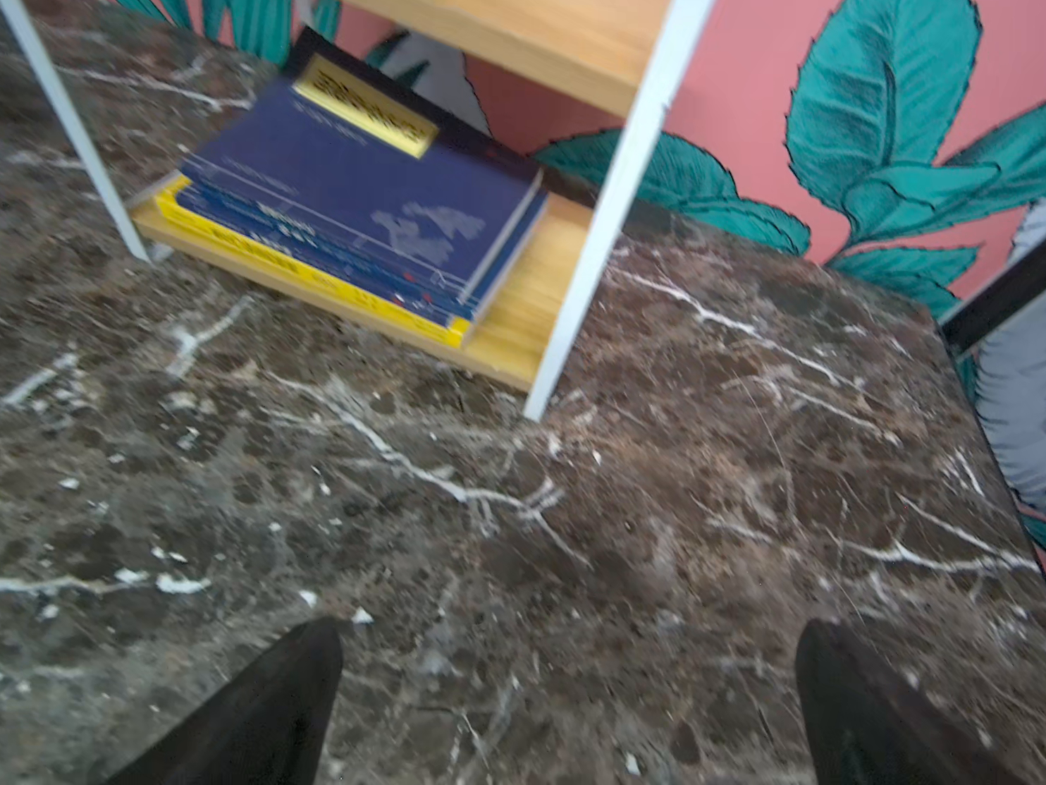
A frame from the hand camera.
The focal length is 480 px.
- Suppose another picture is butted against this photo's right edge. Is the yellow book at (x=238, y=248) nearer that shared border than the opposite edge?
- no
- If arms enter from the left and right edges of the photo and the nearer arm always does the grasp, should the right arm take the outermost navy book at (x=347, y=157)?
- no
